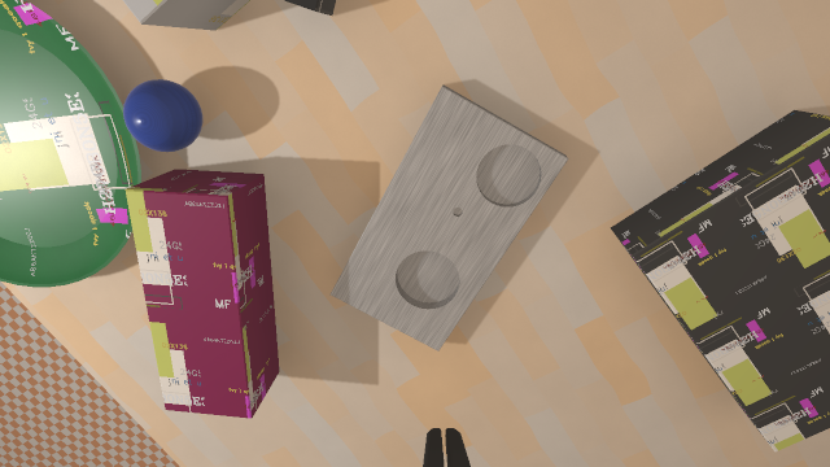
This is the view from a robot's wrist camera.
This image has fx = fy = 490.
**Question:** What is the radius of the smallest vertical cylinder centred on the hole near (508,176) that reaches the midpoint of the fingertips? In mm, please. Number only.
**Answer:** 39

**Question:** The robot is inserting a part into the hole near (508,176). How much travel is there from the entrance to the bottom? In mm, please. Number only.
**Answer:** 6

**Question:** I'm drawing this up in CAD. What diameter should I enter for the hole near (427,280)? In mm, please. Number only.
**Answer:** 40

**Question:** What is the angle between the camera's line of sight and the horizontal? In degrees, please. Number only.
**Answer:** 69

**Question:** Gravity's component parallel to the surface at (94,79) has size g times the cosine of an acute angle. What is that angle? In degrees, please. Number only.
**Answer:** 61

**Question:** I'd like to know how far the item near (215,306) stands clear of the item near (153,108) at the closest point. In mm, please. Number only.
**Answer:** 15

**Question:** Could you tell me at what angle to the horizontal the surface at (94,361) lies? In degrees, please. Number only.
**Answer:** 0

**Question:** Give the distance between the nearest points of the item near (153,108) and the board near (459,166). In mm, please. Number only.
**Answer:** 109

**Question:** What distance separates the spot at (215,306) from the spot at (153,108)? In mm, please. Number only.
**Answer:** 113

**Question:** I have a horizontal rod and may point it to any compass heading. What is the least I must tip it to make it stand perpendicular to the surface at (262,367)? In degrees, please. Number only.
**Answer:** 0

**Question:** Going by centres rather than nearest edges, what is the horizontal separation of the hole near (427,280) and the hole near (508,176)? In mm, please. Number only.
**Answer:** 81

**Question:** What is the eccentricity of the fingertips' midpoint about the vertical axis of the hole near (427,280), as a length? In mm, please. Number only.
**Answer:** 44

